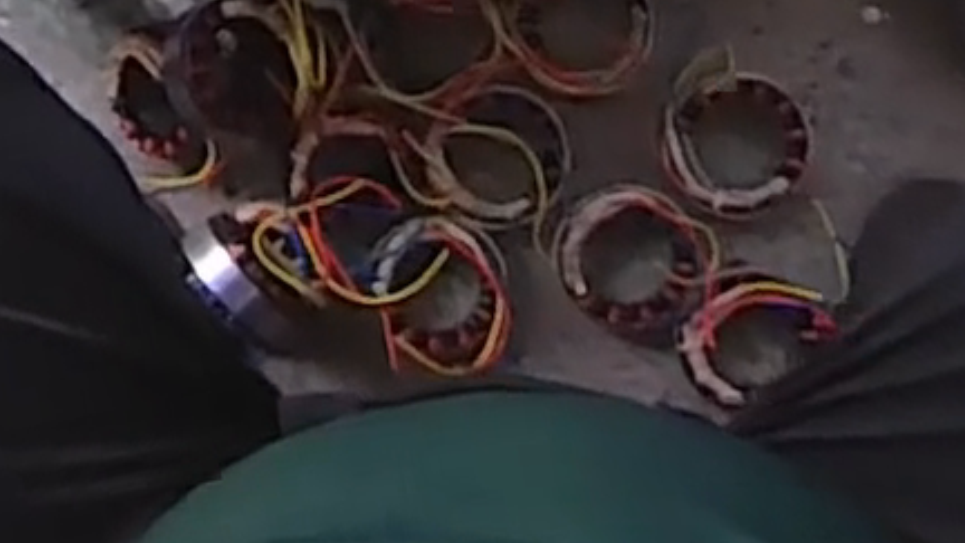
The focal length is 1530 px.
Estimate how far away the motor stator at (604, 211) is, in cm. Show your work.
Opposite edges: (566, 212), (694, 306)
Physical size ~ 9.7 cm
Size in the image = sqrt((694 - 566)**2 + (306 - 212)**2) = 159 px
Depth = focal length * physical size / size in the image = 1530 * 9.7 / 159 = 93.3 cm
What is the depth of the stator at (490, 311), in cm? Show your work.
Opposite edges: (446, 217), (446, 377)
Physical size ~ 9.9 cm
Size in the image = 377 - 217 = 160 px
Depth = focal length * physical size / size in the image = 1530 * 9.9 / 160 = 94.7 cm
